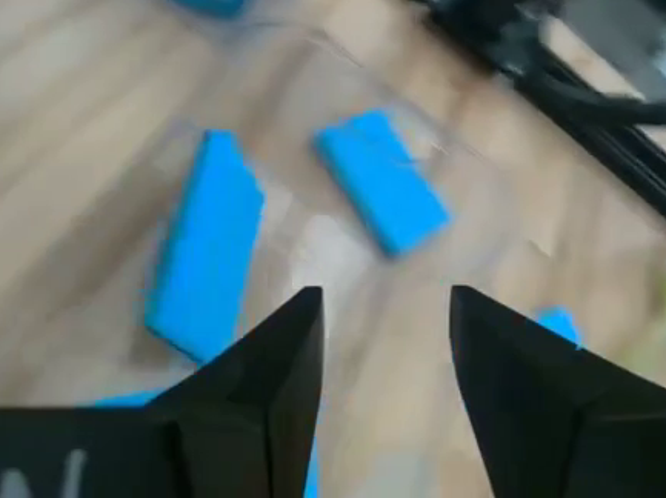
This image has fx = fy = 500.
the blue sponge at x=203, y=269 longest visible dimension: 0.110 metres
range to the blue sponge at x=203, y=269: 0.236 metres
